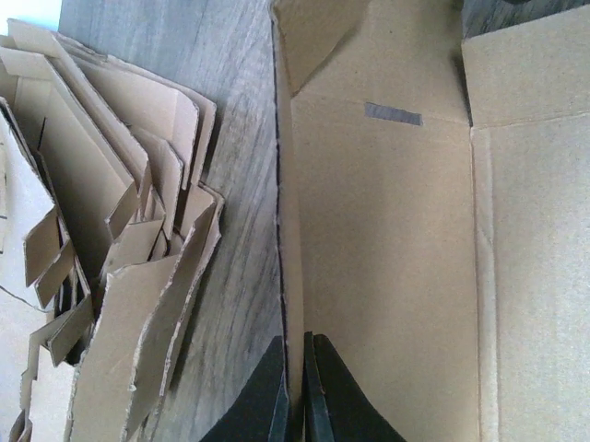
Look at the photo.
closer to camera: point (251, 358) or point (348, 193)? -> Point (348, 193)
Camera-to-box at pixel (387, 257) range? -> 16.0 cm
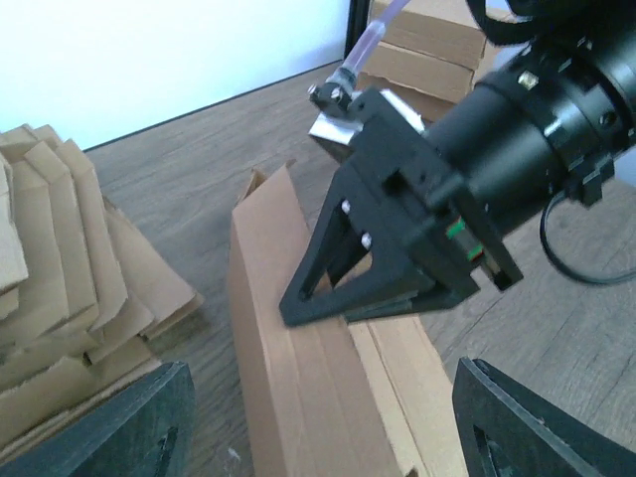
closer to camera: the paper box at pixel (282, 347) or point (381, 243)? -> Point (381, 243)
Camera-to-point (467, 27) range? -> 50.4 cm
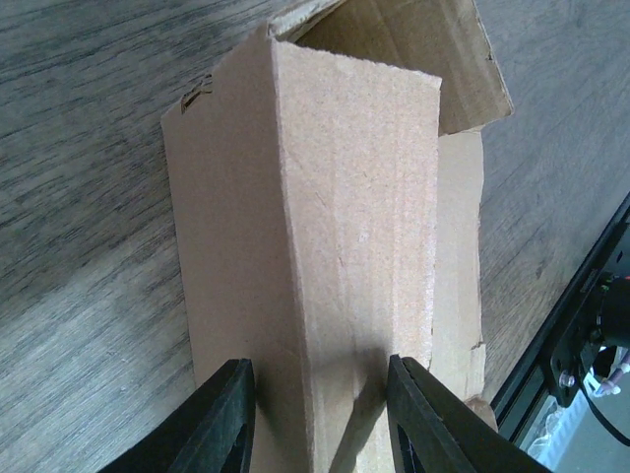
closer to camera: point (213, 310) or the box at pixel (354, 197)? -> The box at pixel (354, 197)
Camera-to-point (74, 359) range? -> 13.1 cm
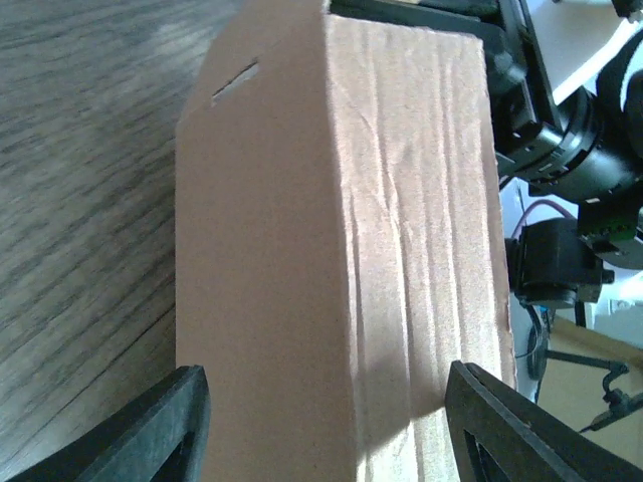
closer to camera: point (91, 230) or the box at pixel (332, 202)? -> The box at pixel (332, 202)
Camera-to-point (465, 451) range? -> 8.8 cm
